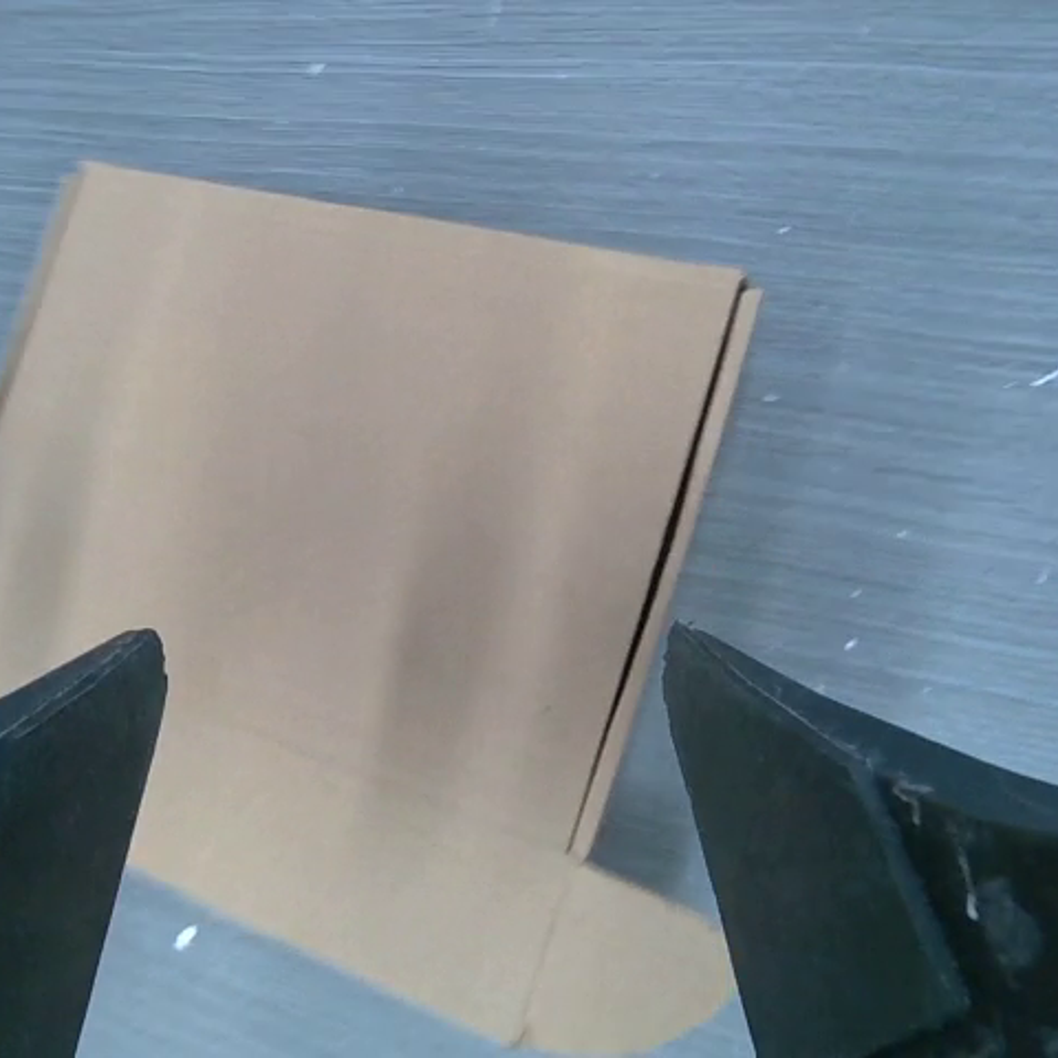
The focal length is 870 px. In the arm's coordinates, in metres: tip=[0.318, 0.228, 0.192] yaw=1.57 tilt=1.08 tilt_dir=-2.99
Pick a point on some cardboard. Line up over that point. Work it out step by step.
Cardboard: pixel (382, 457)
Going straight down, the gripper lands at: (523, 667)
Error right in the image ~ -0.044 m
Error up in the image ~ 0.069 m
Image right, in the arm's axes = (cos(yaw), sin(yaw)) = (cos(1.57), sin(1.57)) = (0.001, 1.000)
Image up, in the arm's axes = (-sin(yaw), cos(yaw)) = (-1.000, 0.001)
Move = error right * image right + error up * image up = -0.044 * (0.001, 1.000) + 0.069 * (-1.000, 0.001) = (-0.069, -0.044) m
New position = tip + move = (0.318, 0.228) + (-0.069, -0.044) = (0.249, 0.184) m
Distance to move = sqrt((-0.069)**2 + (-0.044)**2) = 0.082 m
Already lined up (within 0.02 m)? 0.082 >= 0.02, so no
